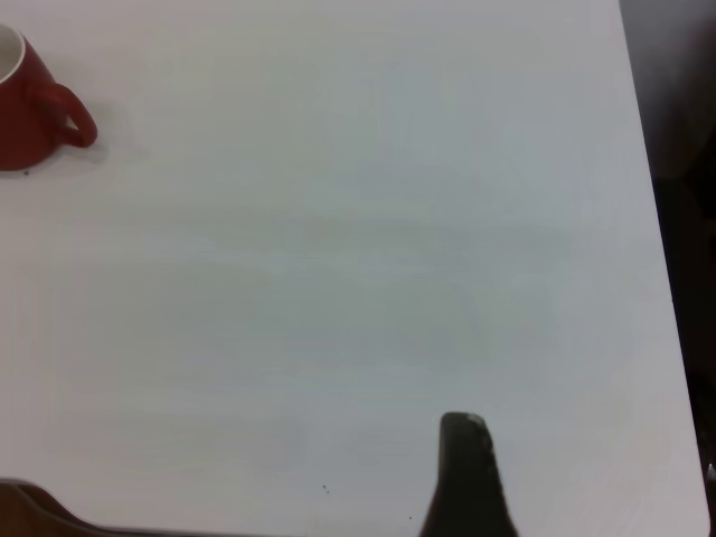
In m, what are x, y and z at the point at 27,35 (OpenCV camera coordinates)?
(-0.306, -0.226, 0.648)

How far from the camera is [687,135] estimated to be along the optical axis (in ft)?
3.733

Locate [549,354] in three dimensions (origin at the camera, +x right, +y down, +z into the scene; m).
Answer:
(0.147, 0.059, 0.507)

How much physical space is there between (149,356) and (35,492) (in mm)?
113

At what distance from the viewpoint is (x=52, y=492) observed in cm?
45.1

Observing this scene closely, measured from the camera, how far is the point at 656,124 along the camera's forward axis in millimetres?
1119

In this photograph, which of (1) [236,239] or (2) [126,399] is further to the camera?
(1) [236,239]

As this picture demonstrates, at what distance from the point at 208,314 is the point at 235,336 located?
0.091 ft

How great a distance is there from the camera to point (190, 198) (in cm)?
56.5

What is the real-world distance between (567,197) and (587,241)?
0.044 meters

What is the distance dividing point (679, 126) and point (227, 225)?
87.5cm

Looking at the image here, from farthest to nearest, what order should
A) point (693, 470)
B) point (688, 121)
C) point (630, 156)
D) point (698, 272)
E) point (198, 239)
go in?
1. point (688, 121)
2. point (698, 272)
3. point (630, 156)
4. point (198, 239)
5. point (693, 470)

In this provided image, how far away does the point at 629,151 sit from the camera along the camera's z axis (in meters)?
0.599

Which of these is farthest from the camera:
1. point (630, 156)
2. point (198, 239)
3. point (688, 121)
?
point (688, 121)

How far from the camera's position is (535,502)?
0.455 meters

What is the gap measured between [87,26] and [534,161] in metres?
0.438

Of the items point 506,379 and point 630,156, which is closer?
point 506,379

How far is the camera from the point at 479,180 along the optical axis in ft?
1.904

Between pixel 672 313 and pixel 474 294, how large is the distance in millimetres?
150

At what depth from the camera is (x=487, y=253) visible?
1.794 ft

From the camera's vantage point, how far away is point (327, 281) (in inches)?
20.91

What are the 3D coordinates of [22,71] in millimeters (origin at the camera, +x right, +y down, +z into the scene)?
(-238, -147, 497)
